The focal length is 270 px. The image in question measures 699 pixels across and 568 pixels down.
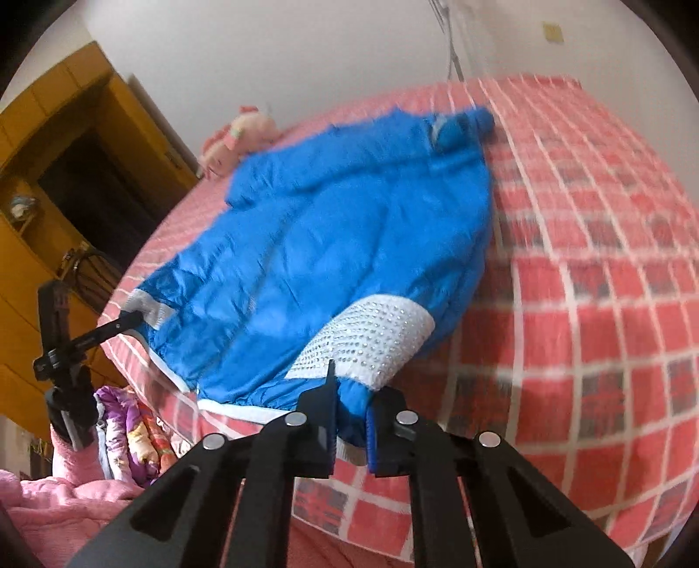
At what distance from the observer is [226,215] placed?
1.509ft

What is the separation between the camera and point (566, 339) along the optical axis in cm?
14.4

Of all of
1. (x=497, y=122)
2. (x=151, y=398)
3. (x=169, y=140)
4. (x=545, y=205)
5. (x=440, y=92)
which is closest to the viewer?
(x=545, y=205)

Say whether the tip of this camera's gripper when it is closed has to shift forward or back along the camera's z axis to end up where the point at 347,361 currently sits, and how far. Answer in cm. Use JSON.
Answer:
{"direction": "back", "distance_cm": 2.5}

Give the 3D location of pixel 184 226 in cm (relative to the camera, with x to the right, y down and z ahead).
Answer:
(-47.5, -20.5, 64.8)

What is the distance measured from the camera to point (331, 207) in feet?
0.98

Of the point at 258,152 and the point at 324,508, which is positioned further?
the point at 258,152

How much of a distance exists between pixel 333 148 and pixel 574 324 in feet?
1.34

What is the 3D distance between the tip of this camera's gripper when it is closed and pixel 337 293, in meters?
0.11

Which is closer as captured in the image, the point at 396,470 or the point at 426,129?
the point at 396,470

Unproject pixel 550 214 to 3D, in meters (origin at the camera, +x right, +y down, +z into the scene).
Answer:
(0.203, -0.084, 0.205)

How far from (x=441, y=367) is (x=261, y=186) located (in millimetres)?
416

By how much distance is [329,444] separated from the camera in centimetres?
6.7

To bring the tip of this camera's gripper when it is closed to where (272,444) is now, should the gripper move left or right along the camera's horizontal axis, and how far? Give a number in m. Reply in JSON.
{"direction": "left", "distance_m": 0.022}

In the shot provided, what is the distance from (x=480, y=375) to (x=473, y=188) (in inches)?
7.23

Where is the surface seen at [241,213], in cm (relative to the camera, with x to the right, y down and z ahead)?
(-18.9, -14.7, 42.7)

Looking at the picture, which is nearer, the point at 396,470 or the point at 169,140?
the point at 396,470

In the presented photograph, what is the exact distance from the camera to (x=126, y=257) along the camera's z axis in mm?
2026

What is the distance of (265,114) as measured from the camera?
0.74 m

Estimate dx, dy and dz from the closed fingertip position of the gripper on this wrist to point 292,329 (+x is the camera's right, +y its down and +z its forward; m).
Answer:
(-0.051, -0.009, 0.098)

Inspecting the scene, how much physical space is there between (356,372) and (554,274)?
189 millimetres

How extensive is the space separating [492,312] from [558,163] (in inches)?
9.85

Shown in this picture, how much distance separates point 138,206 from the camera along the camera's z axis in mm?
2075

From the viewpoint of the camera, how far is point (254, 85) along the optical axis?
3.504 feet

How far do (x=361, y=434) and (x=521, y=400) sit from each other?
122 millimetres

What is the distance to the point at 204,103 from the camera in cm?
119.9

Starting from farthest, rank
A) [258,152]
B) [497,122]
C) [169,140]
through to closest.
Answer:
[169,140] → [258,152] → [497,122]
